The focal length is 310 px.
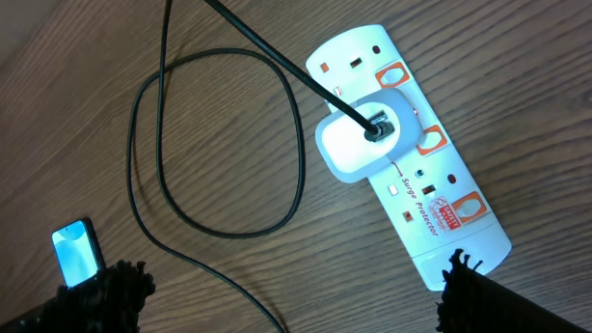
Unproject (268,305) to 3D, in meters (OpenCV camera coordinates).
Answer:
(-0.027, 0.139, 0.312)

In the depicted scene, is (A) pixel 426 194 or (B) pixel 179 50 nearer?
(A) pixel 426 194

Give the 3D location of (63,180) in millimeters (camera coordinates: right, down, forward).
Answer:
(-310, 19, 413)

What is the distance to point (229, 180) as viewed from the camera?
31.8 centimetres

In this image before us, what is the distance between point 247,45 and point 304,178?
138 millimetres

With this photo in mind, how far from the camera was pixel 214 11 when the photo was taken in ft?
1.017

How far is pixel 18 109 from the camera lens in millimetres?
436

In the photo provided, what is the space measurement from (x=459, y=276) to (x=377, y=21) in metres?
0.225

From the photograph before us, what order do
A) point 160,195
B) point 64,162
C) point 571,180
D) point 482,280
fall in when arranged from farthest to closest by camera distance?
point 64,162, point 160,195, point 571,180, point 482,280

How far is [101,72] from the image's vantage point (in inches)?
14.67

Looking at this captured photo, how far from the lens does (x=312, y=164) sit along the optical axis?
0.284 metres

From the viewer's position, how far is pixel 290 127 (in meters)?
0.289

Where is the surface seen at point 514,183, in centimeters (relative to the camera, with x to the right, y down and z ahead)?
(16.1, 1.3, 22.8)

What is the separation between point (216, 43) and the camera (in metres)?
0.312

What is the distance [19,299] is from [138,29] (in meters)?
0.446

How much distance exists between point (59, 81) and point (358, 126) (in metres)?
0.407

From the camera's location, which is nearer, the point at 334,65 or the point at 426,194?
the point at 426,194

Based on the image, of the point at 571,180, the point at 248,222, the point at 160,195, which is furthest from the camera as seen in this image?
the point at 160,195

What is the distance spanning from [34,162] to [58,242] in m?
0.120

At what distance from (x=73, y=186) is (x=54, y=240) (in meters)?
0.080

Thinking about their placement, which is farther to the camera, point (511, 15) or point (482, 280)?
point (511, 15)

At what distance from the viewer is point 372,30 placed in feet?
0.770

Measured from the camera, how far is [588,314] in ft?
0.716
